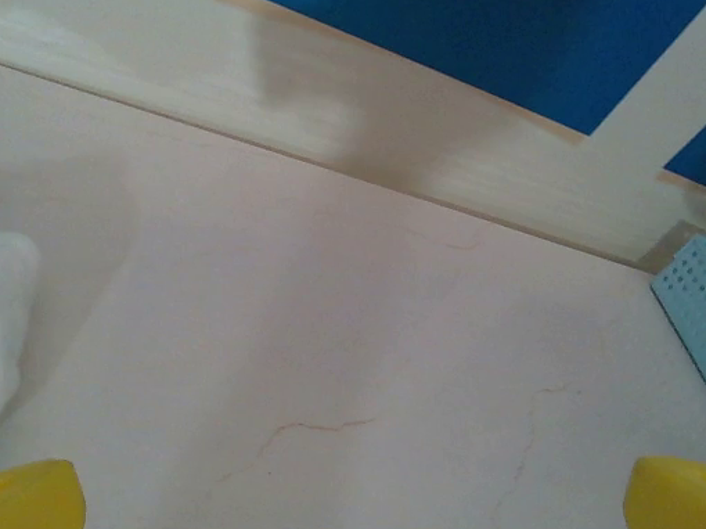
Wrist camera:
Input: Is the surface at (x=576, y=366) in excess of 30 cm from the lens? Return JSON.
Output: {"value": true}
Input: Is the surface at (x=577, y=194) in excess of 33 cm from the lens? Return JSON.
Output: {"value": true}
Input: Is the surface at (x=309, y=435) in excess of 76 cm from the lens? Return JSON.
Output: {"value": false}
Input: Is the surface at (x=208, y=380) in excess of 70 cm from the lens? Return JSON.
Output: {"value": false}
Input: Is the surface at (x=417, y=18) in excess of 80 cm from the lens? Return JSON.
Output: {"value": false}
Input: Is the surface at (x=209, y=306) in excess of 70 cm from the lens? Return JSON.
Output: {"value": false}
